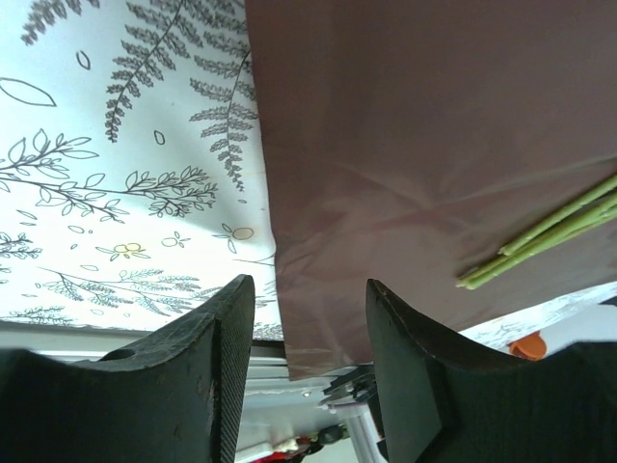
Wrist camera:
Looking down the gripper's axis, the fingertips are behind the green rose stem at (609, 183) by 7 centimeters.
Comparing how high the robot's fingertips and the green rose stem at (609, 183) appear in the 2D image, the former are lower.
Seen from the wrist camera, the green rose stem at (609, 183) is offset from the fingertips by 17 centimeters right.
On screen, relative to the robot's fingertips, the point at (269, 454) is lower.
